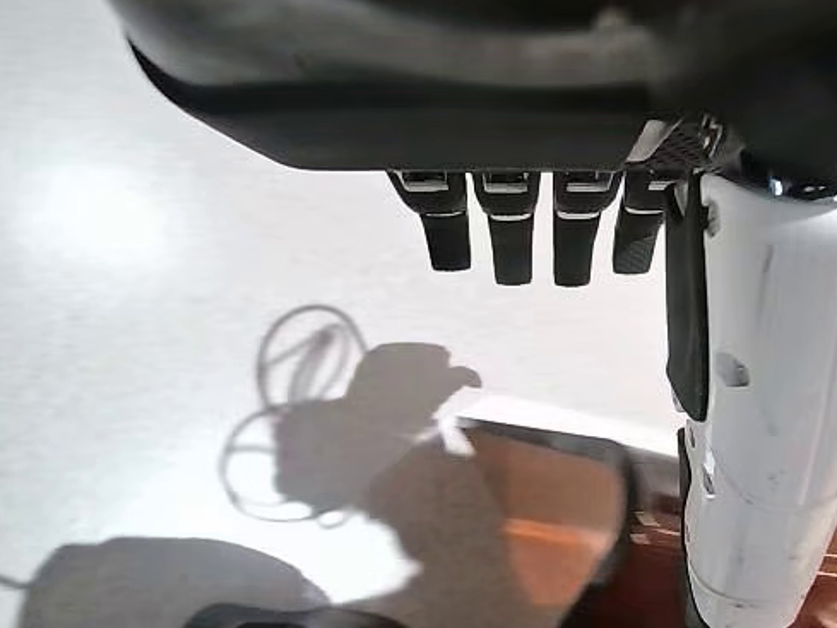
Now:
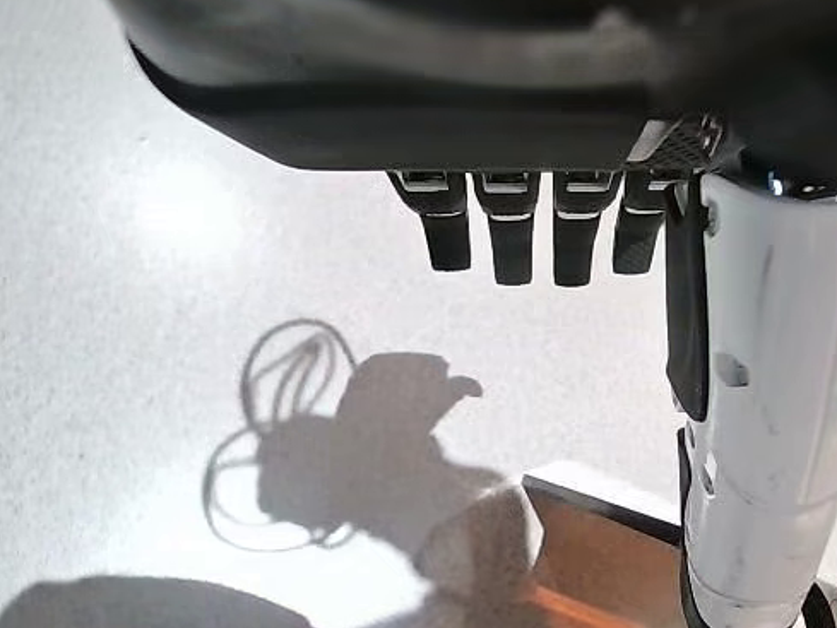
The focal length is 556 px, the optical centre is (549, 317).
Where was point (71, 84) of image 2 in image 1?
out of view
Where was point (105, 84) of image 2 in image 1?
out of view
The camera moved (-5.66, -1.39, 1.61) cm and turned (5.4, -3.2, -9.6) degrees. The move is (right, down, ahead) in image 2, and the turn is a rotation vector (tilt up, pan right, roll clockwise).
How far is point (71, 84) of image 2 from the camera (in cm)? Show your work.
In image 1: out of view, so can't triangulate
Depth ≈ 47.7 cm
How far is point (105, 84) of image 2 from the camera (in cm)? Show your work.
In image 1: out of view, so can't triangulate
Depth ≈ 48.7 cm
